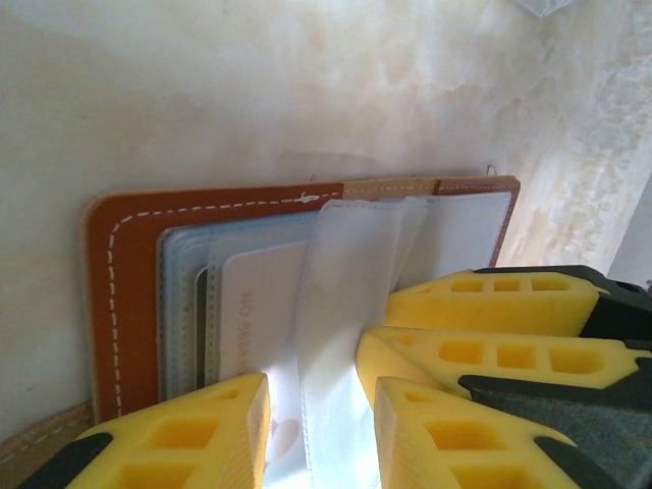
Find: distance between gripper tips and the card holder at (127, 286).
1: 192 millimetres
2: 377 millimetres
3: 50 millimetres
4: 98 millimetres
3
In the camera's picture, would you move the gripper up or down to point at the pale credit card at (250, 326)?
1: down
2: up
2
how far left or right do the fingers have to go to be in line with the pale credit card at (250, 326)
Left: 16 millimetres
how far to the grey-blue sleeves at (183, 306) from the fingertips
1: 23 millimetres
2: 39 millimetres
2
